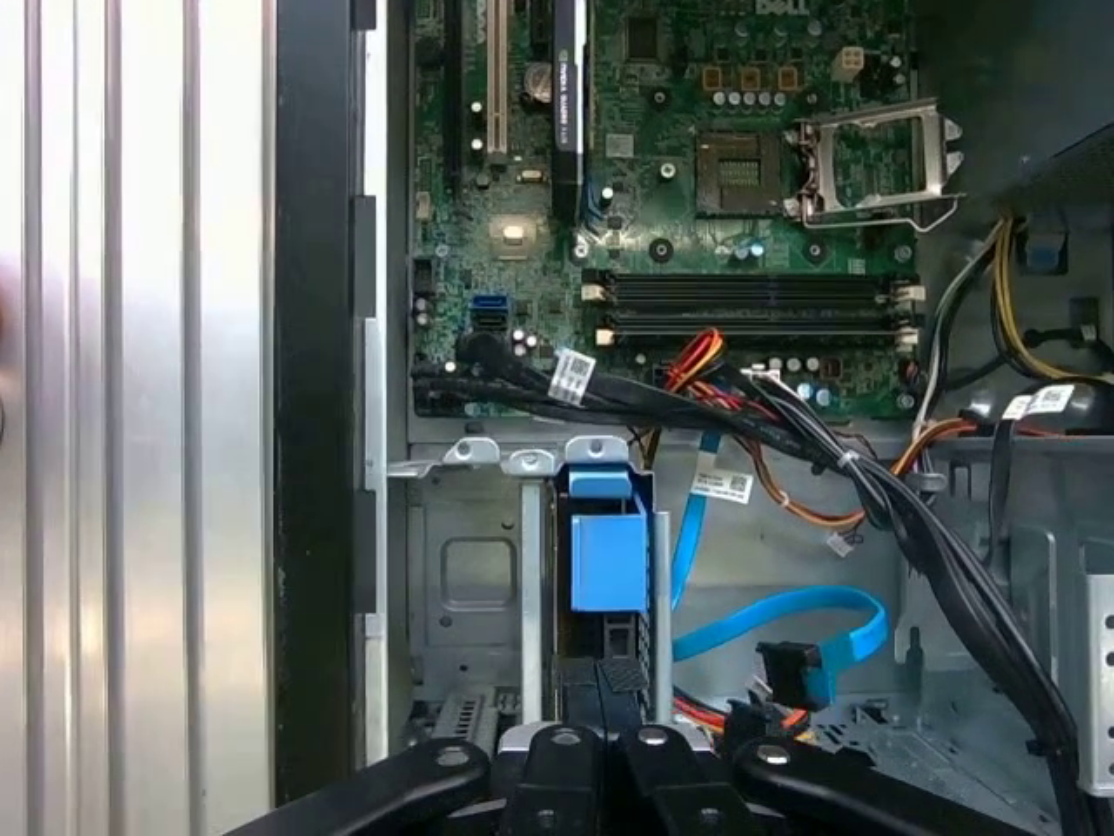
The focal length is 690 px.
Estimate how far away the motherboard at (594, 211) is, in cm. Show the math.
True span ≈ 22.5 cm
Edge pixels: (415, 211), (893, 211)
Span in the image = 893 - 415 = 478 px
Depth = focal length × true span / span in the image = 690 × 22.5 / 478 = 32.5 cm
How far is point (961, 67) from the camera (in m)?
0.31
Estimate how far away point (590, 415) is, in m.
0.27
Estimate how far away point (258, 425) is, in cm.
34.6
